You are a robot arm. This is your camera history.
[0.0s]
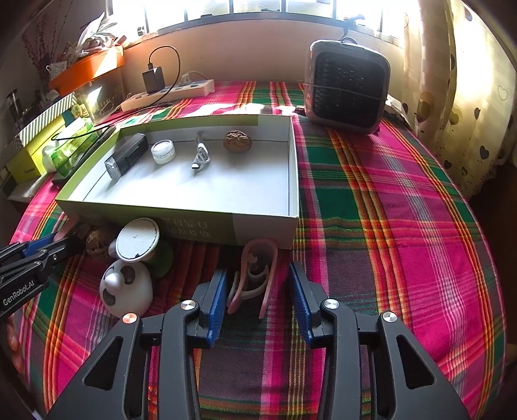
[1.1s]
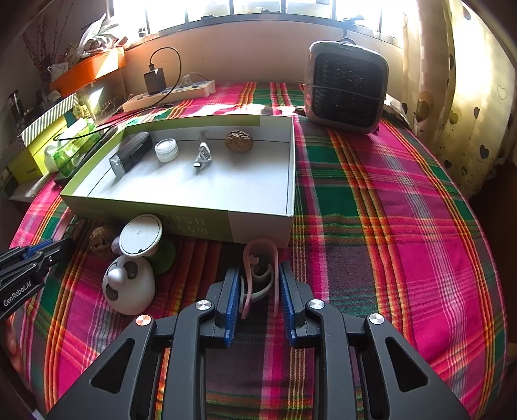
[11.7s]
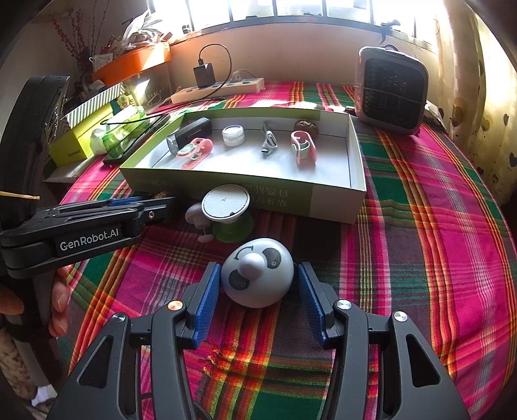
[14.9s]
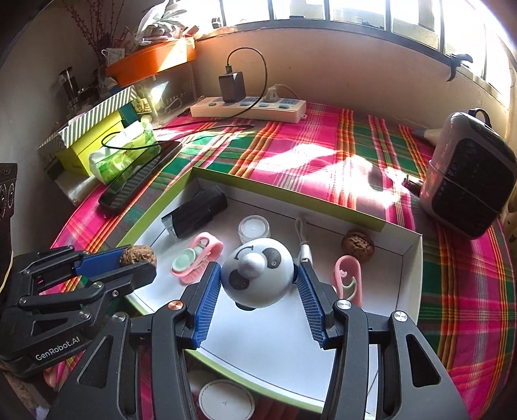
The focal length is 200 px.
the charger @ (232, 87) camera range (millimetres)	344
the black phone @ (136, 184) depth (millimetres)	250
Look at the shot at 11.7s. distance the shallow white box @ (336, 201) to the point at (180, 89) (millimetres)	713
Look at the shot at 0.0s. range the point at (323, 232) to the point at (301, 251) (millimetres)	24
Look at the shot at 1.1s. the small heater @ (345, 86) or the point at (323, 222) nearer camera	point at (323, 222)
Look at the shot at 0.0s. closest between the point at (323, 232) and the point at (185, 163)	point at (323, 232)
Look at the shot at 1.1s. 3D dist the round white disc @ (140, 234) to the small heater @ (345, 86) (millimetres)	276
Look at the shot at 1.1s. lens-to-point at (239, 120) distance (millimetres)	211
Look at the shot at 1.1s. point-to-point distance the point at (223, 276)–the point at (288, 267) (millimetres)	46
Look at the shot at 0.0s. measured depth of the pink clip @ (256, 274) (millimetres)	118
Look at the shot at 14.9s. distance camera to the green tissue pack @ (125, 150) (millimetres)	284
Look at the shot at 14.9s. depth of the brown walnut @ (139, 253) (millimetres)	128
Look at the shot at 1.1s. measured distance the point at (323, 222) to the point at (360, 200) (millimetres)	50
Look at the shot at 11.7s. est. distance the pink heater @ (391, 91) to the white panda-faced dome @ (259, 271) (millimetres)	295
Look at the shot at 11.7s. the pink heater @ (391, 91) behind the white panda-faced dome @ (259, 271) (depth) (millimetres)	85
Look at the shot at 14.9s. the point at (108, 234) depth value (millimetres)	209
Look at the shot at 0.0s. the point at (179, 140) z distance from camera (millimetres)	230
